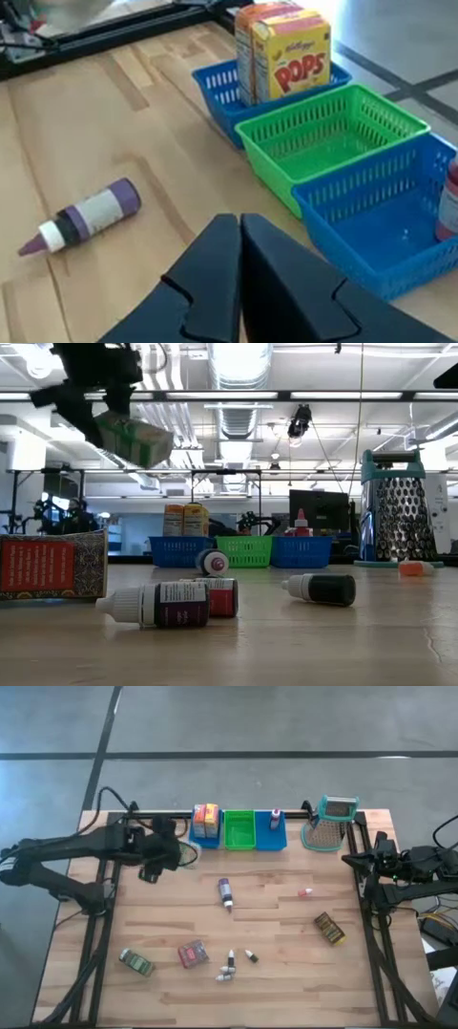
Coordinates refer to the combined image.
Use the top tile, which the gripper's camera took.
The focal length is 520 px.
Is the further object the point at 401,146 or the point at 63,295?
the point at 401,146

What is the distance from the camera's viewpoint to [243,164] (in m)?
0.56

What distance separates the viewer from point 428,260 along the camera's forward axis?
1.268 ft

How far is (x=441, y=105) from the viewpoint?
2094 millimetres

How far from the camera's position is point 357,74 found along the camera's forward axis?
2324mm

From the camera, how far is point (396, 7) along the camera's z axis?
285.8 centimetres

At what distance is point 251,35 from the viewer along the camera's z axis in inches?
21.53

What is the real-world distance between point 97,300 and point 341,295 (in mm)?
396

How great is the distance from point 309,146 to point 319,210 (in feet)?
0.40

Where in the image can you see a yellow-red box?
[285, 53]

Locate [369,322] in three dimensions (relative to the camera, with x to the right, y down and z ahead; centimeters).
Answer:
(1.7, 1.8, 6.4)

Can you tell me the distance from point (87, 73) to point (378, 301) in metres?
0.75

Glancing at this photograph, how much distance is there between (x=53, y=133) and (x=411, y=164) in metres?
0.41

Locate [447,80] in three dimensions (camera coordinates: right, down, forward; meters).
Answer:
(0.911, -0.382, 2.230)

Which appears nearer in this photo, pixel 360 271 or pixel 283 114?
pixel 360 271

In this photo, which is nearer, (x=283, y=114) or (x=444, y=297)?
(x=444, y=297)

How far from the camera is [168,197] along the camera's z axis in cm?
53.0

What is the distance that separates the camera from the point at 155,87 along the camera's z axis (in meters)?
0.71
